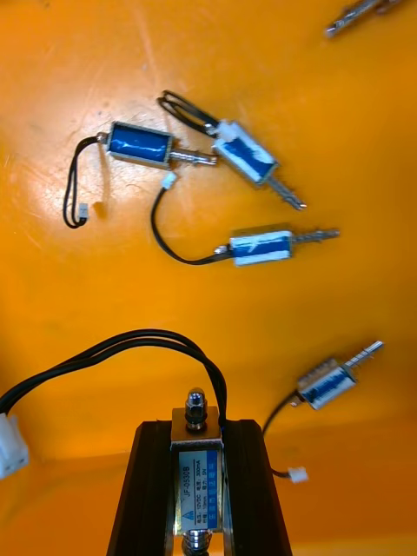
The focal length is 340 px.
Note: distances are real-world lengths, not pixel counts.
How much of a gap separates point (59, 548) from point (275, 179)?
22.8 cm

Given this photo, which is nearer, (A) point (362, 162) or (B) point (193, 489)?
(B) point (193, 489)

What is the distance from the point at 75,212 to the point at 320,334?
154 millimetres

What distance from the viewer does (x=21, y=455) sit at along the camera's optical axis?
0.215 metres

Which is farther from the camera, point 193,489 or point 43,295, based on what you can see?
point 43,295

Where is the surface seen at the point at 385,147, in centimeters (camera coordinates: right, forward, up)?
(9.0, 16.5, 6.0)

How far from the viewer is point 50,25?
16.3cm

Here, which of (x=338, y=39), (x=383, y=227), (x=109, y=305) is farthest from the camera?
(x=109, y=305)

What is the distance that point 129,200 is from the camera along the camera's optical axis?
184mm

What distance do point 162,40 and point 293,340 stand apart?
0.561ft

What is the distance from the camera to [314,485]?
183 mm

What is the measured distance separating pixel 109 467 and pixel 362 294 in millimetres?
198

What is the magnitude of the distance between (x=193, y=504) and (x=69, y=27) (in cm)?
20.3

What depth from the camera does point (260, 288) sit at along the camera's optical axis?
192 millimetres

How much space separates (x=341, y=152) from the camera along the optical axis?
0.167 m

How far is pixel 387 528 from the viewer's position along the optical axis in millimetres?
156

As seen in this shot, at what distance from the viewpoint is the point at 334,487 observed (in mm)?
180

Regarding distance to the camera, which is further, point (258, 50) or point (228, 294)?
point (228, 294)

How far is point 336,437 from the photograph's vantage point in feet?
0.685

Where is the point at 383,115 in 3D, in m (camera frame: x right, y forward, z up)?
(0.087, 0.161, 0.073)

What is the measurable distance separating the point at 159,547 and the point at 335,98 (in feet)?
0.592

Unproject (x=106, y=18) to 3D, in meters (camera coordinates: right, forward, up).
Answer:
(-0.044, 0.160, 0.119)

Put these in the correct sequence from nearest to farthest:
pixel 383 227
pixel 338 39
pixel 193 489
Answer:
pixel 193 489, pixel 338 39, pixel 383 227
